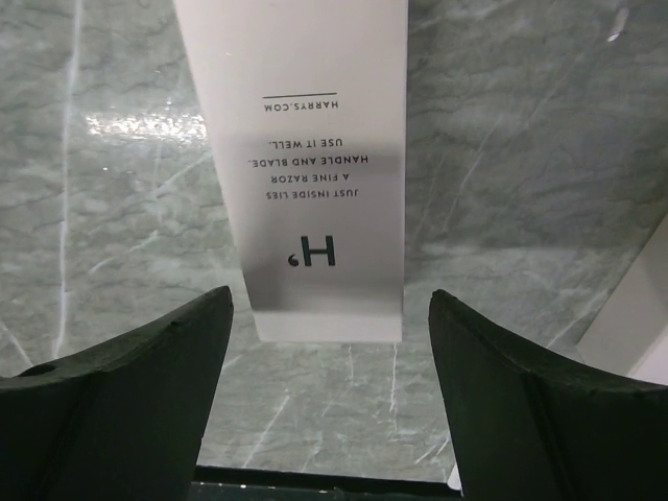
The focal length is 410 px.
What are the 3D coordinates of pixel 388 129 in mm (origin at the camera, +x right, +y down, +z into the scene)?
(13, -32, 112)

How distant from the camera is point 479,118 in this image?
0.464 feet

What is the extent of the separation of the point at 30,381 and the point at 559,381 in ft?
0.280

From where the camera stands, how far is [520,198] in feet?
0.516

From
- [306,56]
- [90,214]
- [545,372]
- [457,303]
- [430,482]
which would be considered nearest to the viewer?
[545,372]

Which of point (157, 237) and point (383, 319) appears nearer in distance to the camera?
point (383, 319)

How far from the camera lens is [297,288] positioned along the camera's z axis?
145mm

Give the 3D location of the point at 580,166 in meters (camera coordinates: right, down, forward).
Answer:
(0.087, -0.030, 0.149)

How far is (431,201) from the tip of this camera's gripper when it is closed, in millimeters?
56

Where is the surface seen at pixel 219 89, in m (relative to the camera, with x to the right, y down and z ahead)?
(-0.033, -0.042, 0.109)

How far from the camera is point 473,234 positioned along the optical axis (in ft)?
0.549

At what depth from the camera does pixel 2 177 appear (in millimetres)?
165

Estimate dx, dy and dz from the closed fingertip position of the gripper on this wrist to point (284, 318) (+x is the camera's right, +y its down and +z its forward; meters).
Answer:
(-0.016, 0.008, 0.004)

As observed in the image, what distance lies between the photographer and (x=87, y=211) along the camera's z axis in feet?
0.563

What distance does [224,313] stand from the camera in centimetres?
14.2

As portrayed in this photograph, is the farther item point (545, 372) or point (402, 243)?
point (402, 243)

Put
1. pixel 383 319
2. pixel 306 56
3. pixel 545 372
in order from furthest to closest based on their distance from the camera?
1. pixel 383 319
2. pixel 306 56
3. pixel 545 372

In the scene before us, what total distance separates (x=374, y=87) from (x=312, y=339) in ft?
0.311

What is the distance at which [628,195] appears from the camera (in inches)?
6.06

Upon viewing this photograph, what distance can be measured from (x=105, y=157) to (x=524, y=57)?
15.4 cm

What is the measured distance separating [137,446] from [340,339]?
0.086 meters

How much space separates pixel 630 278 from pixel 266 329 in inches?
6.03

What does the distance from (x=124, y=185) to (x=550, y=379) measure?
0.162m

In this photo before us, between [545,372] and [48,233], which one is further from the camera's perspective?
[48,233]

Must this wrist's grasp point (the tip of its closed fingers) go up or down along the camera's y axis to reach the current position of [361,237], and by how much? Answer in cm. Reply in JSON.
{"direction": "up", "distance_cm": 2.2}

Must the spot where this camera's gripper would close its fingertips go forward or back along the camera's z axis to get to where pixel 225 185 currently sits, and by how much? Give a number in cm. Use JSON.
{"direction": "back", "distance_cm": 2.5}

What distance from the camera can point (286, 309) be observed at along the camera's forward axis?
0.494 feet
